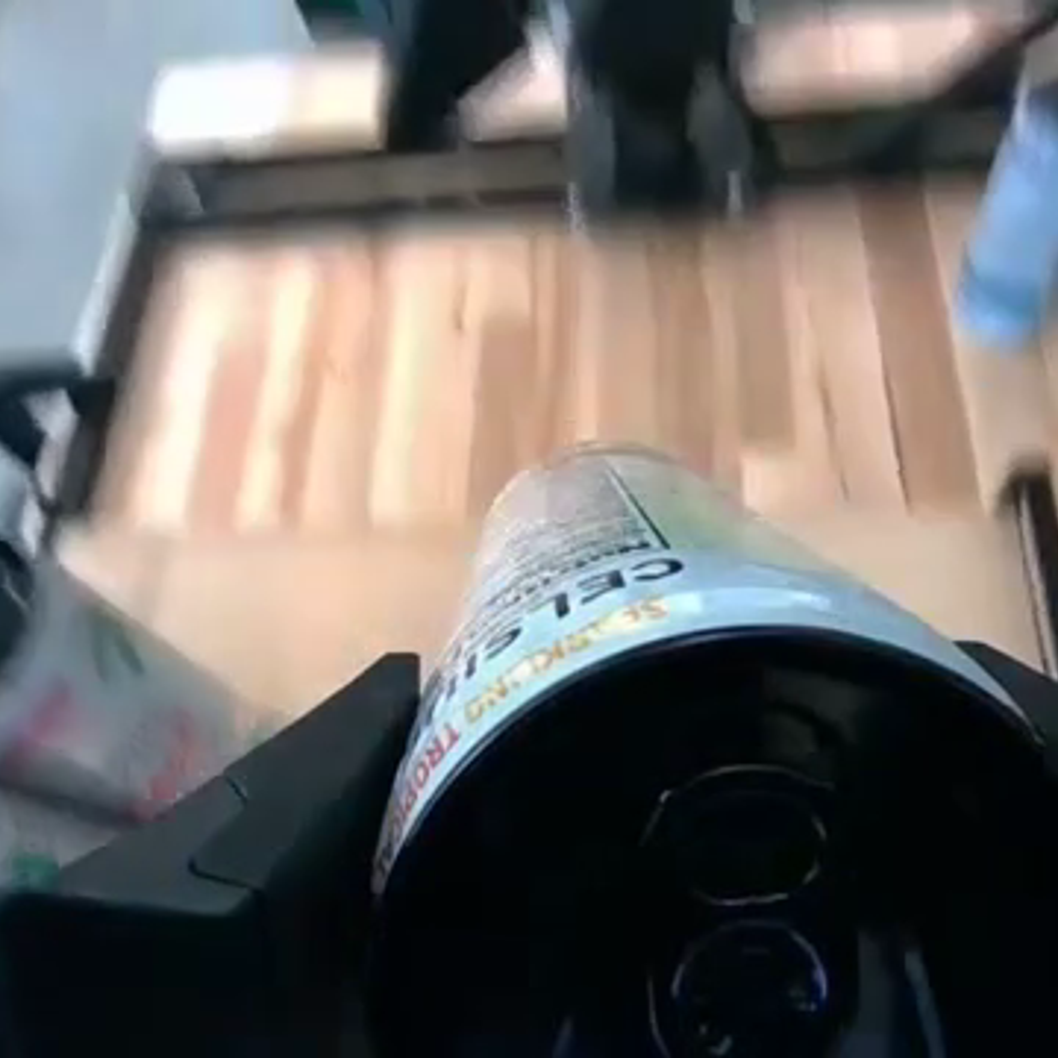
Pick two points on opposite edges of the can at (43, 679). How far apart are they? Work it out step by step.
Actual span ≈ 4.8 cm
Opposite edges: (9, 782), (75, 584)
Span in pixels = √((75 - 9)² + (782 - 584)²) = 209 px
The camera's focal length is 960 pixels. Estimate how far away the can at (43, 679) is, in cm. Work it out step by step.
Distance from the camera = focal length × actual span / span in pixels = 960 × 4.8 / 209 = 22.0 cm
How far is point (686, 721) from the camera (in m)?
0.069
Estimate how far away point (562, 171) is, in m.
0.677
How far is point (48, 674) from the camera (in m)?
0.223
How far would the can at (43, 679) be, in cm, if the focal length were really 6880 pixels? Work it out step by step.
Distance from the camera = focal length × actual span / span in pixels = 6880 × 4.8 / 209 = 158.0 cm
